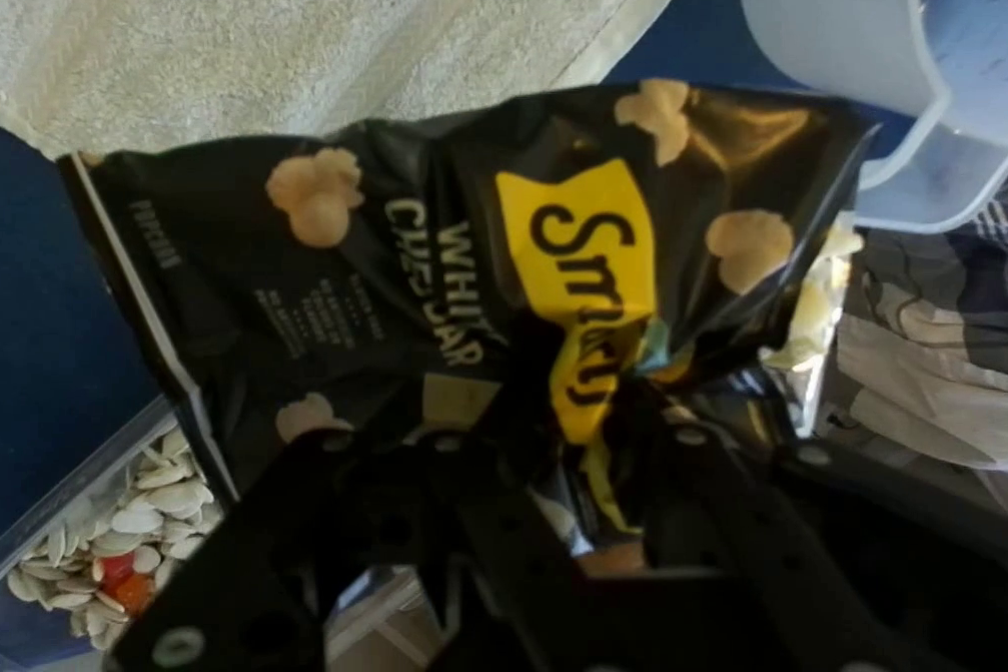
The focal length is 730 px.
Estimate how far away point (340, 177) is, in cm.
12.7
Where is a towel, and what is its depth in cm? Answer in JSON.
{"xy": [113, 49], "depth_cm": 27.0}
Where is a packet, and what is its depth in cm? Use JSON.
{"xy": [559, 239], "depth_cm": 12.6}
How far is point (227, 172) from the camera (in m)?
0.127
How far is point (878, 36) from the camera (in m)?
0.211
